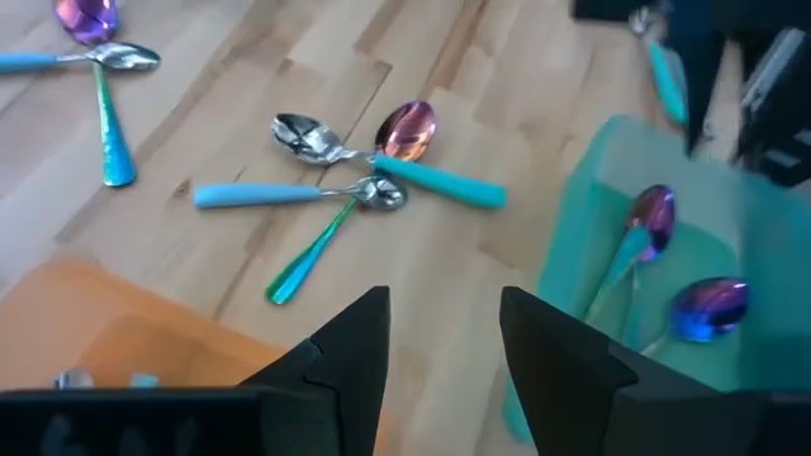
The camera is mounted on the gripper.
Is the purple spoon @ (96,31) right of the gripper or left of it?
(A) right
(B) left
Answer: (B) left
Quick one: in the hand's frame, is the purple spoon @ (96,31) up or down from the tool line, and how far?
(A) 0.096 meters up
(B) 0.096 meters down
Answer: (A) 0.096 meters up
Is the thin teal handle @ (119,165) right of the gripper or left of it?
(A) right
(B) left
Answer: (B) left
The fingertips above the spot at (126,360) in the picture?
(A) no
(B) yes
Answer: (B) yes
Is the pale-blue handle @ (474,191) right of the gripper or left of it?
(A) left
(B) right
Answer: (B) right
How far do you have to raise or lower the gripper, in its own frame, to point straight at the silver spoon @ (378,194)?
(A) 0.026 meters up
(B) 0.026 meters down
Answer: (B) 0.026 meters down
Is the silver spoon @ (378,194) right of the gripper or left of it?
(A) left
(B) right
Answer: (A) left
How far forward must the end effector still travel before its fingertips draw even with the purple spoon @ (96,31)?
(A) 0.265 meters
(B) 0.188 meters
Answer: (A) 0.265 meters
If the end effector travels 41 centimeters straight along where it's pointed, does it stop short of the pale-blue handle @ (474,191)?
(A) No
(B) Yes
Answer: (A) No
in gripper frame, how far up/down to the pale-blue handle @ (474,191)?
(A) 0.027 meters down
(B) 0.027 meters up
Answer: (A) 0.027 meters down
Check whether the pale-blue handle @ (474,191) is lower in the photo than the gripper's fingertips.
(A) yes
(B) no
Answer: (B) no
